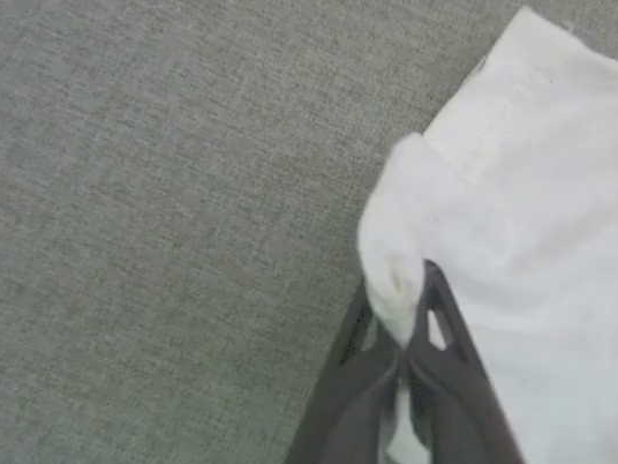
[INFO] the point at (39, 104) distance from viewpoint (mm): 144
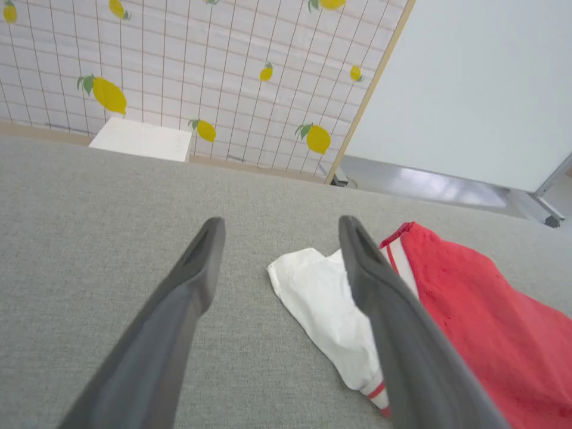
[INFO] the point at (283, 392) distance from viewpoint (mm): 190
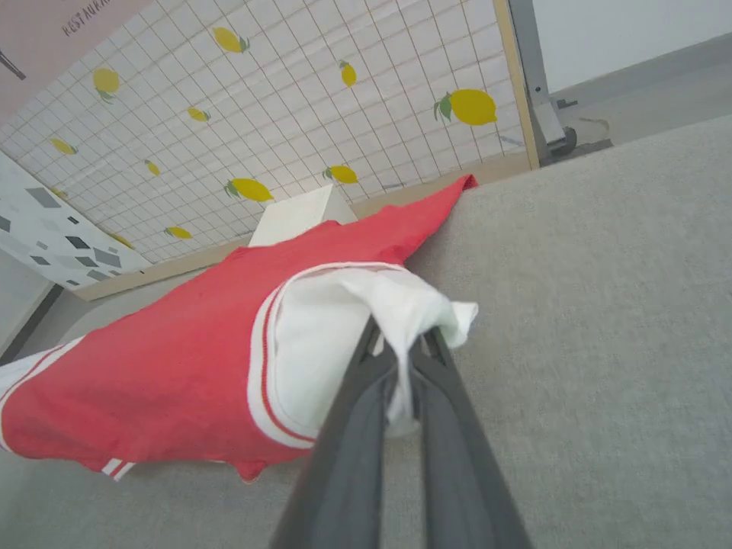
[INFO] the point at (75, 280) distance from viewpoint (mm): 1519
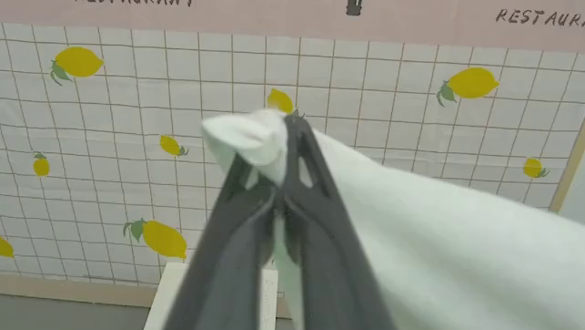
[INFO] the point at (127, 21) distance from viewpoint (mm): 604
